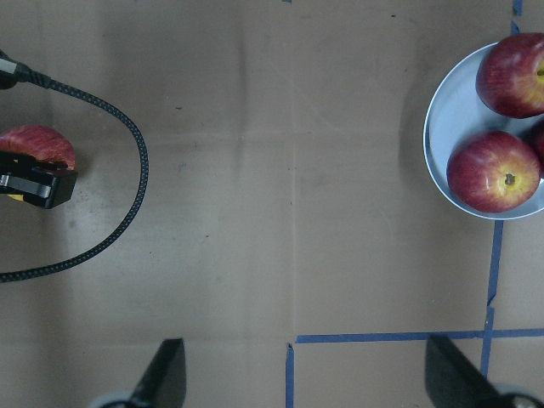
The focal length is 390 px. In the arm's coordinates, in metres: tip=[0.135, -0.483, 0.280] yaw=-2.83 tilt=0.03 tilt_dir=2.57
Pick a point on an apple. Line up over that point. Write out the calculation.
Apple: pixel (494, 169)
Going straight down, the gripper lands at: (281, 224)
Error right in the picture ≈ 0.196 m
Error up in the picture ≈ 0.059 m
Picture right, in the arm's axes = (cos(yaw), sin(yaw)) = (cos(-2.83), sin(-2.83)) = (-0.952, -0.307)
Picture up, in the arm's axes = (-sin(yaw), cos(yaw)) = (0.307, -0.952)
Move = error right · picture right + error up · picture up = 0.196 · (-0.952, -0.307) + 0.059 · (0.307, -0.952) = (-0.168, -0.116) m
Target = tip + move = (0.135, -0.483) + (-0.168, -0.116) = (-0.033, -0.599) m
Distance to move = √((-0.168)² + (-0.116)²) = 0.204 m
Lined up before moving (within 0.02 m)? 0.204 ≥ 0.02, so no
